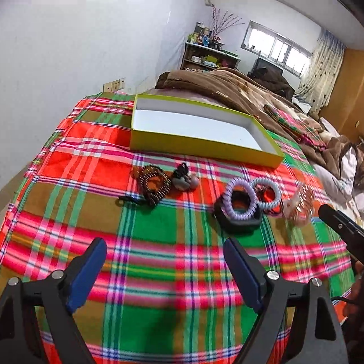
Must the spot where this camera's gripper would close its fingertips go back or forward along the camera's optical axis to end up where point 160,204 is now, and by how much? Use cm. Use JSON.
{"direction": "forward", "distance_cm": 5.7}

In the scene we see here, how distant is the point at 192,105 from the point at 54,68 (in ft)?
2.47

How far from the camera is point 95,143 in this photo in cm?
21.6

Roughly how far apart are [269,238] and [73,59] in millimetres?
1056

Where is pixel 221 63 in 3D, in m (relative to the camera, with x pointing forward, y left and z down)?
(1.912, -0.580, -1.623)

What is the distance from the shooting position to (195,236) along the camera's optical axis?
0.17 metres

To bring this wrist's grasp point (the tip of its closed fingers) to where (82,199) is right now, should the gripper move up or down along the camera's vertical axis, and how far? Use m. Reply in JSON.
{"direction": "up", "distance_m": 0.025}

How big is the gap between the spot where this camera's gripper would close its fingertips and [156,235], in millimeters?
33

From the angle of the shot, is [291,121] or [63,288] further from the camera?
[291,121]

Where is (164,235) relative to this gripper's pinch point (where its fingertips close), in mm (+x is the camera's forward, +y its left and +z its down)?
(33, 2, 9)

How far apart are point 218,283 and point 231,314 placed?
0.115 ft

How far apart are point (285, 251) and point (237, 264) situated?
14.4cm

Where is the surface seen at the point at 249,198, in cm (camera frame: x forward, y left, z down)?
(21.0, -8.8, 2.0)

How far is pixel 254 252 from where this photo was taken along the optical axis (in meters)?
0.17

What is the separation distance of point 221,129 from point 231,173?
5.20 inches

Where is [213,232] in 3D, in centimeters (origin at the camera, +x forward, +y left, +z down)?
(17.6, -3.4, 5.4)

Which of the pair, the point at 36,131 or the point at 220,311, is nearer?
the point at 220,311

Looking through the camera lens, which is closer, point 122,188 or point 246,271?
point 246,271

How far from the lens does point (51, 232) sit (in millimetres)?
124

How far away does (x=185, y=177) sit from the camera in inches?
8.00

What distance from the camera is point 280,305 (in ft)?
0.16

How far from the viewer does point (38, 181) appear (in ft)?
0.50

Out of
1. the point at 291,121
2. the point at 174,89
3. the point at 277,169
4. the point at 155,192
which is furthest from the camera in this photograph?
the point at 291,121

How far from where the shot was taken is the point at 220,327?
108 millimetres

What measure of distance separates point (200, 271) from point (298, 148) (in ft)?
1.64

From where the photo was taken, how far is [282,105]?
97.8 centimetres

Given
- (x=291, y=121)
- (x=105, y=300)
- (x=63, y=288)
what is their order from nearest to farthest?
(x=63, y=288) → (x=105, y=300) → (x=291, y=121)
